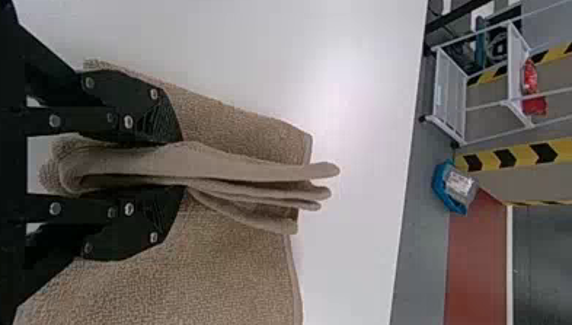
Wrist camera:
Operator: What's the camera depth reading for pixel [138, 289]?
Robot: Roughly 21 centimeters.
Operator: Please determine how far apart pixel [338, 72] and pixel [203, 276] are.
Robot: Approximately 28 centimeters.
Operator: I want to know how far pixel [338, 72] is from the camera.
Robot: 39 centimeters.
Operator: How far off is pixel [462, 75] from whoever took this picture?
Robot: 221 centimeters, roughly.
Operator: Compare the depth of pixel [272, 311] and pixel [322, 233]; which is closer to the camera?
Robot: Pixel [272, 311], by the look of it.
Operator: How far from the camera would you say pixel [203, 276] is?
Robot: The depth is 24 centimeters.
